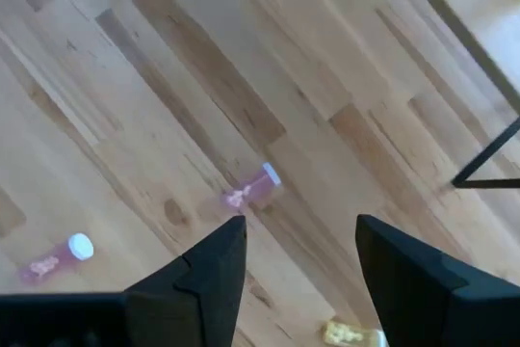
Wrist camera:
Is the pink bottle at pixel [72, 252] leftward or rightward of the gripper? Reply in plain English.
Should be left.
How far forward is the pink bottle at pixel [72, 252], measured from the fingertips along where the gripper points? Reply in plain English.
Still 16.4 centimetres.
